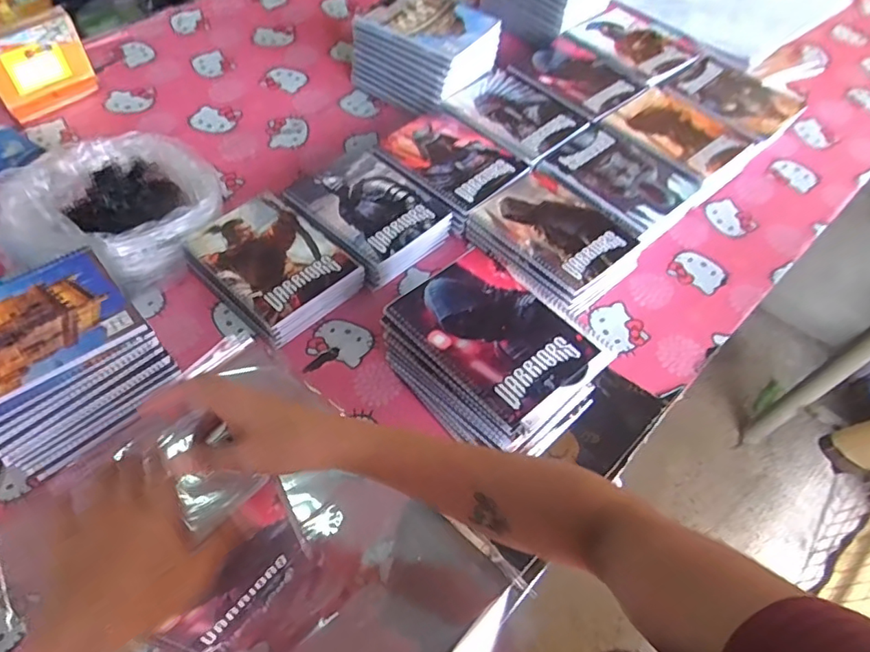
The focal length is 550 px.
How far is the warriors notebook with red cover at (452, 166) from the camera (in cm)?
85.4
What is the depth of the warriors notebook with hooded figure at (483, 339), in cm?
63.0
